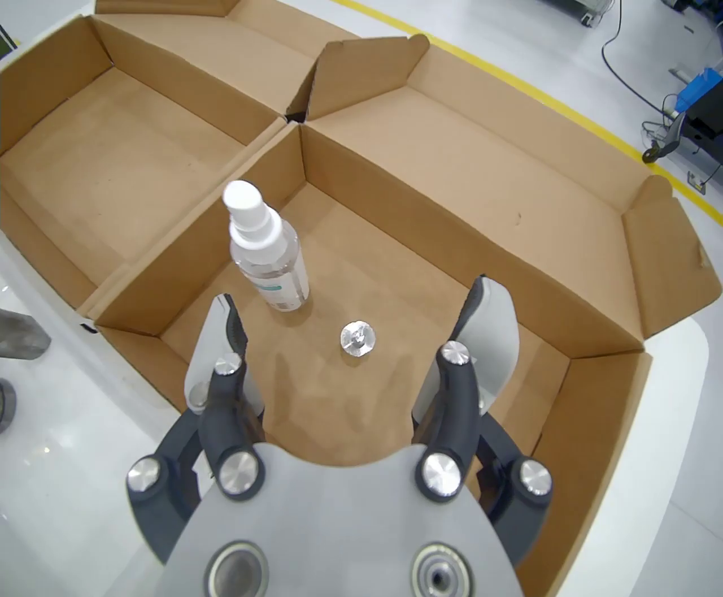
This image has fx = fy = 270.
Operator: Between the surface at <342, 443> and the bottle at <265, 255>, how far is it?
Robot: Straight line: 15.8 centimetres.
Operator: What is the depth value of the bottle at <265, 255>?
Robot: Around 14.2 centimetres.
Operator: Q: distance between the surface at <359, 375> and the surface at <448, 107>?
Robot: Straight line: 33.4 centimetres.
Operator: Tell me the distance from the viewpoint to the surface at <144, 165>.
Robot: Its depth is about 28.0 centimetres.
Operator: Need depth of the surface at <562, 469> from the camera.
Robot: The depth is 17.6 centimetres.
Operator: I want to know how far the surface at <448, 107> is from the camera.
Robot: It's roughly 32.7 centimetres from the lens.
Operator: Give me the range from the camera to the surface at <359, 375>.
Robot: The camera is 22.4 centimetres from the surface at <359, 375>.
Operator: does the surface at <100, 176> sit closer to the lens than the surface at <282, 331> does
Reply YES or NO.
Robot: NO
